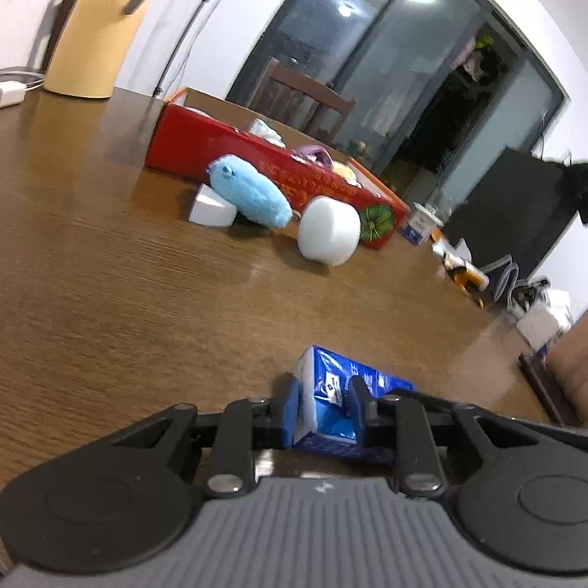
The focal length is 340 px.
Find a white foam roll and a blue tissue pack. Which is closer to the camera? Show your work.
White foam roll: pixel (328, 235), depth ≈ 29.3 cm
Blue tissue pack: pixel (325, 431), depth ≈ 13.3 cm
Compare the depths: 13.3 < 29.3
Answer: blue tissue pack
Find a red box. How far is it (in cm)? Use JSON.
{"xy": [187, 139], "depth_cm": 29.0}
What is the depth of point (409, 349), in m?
0.288
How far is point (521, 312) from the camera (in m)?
0.696
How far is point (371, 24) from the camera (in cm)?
161.6
